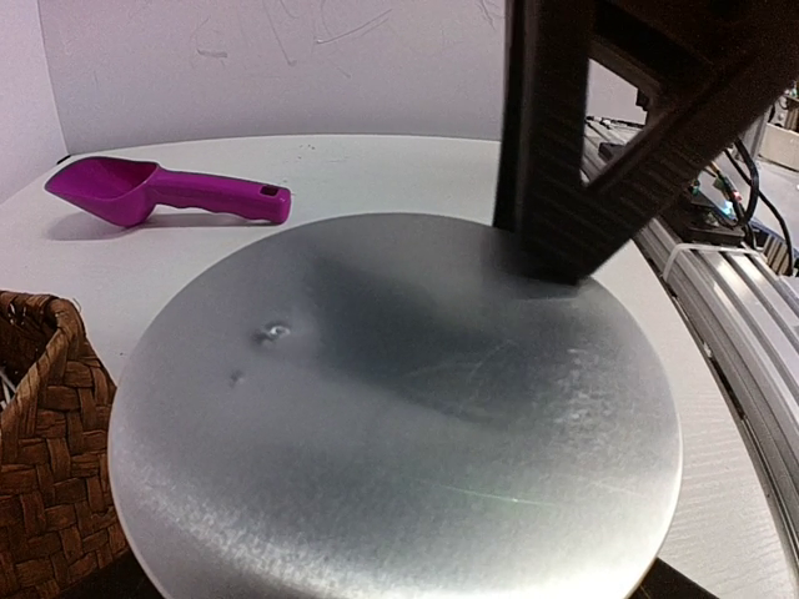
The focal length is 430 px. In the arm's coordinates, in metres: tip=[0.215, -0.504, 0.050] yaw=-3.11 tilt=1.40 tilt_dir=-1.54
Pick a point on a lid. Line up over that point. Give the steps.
Lid: pixel (412, 426)
Spot straight below the gripper: (386, 511)
Gap right in the image ≈ 0.004 m
Gap up in the image ≈ -0.016 m (measured parallel to the ground, though from here the point appears above the landing spot)
Image right, in the arm's axes = (cos(yaw), sin(yaw)) = (cos(-3.11), sin(-3.11)) = (-1.000, -0.032)
Image up, in the arm's axes = (-sin(yaw), cos(yaw)) = (0.032, -1.000)
Move = gap right × image right + gap up × image up = 0.004 × (-1.000, -0.032) + (-0.016) × (0.032, -1.000) = (-0.005, 0.016) m
Target = tip + move = (0.215, -0.504) + (-0.005, 0.016) = (0.210, -0.488) m
Length of the move = √((-0.005)² + 0.016²) = 0.017 m
Lined up already (within 0.02 m)? 0.017 < 0.02, so yes
